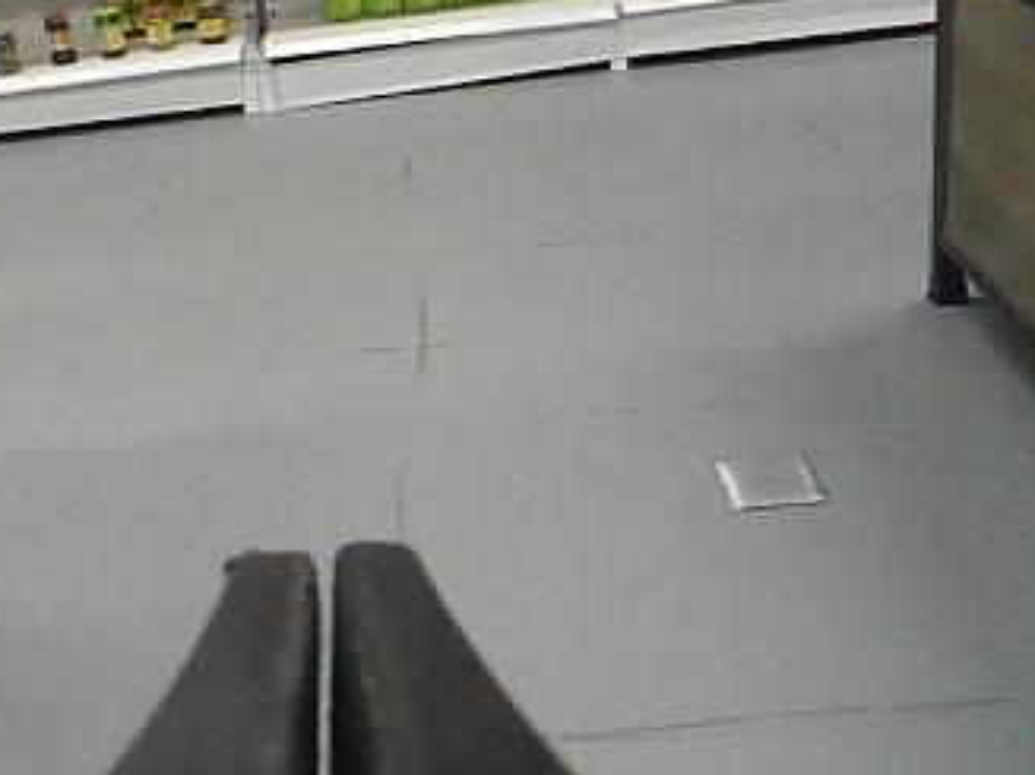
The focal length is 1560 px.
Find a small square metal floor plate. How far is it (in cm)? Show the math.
Pixel: (777, 479)
Edge pixels: (724, 486), (815, 479)
Span in the image = sqrt((815 - 724)**2 + (486 - 479)**2) = 91 px
Actual span ~ 11.5 cm
Distance = focal length * actual span / span in the image = 1560 * 11.5 / 91 = 197.1 cm
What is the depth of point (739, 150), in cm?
323.4
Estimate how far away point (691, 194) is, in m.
3.01
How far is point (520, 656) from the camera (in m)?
1.72
